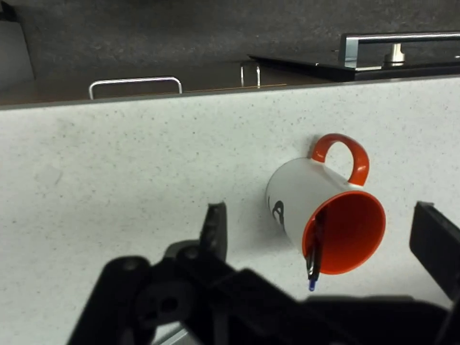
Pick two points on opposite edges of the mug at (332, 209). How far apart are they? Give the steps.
Physical span ≈ 12.1 cm
Edge pixels: (305, 157), (361, 265)
Apparent span = sqrt((361 - 305)^2 + (265 - 157)^2) = 122 px
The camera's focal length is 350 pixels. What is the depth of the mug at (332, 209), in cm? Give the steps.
Distance from the camera = focal length * physical span / apparent span = 350 * 12.1 / 122 = 34.7 cm
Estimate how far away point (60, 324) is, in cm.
37.1
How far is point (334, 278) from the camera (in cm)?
45.9
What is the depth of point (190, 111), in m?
0.335
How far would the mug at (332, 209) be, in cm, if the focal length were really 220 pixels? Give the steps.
Distance from the camera = focal length * physical span / apparent span = 220 * 12.1 / 122 = 21.8 cm
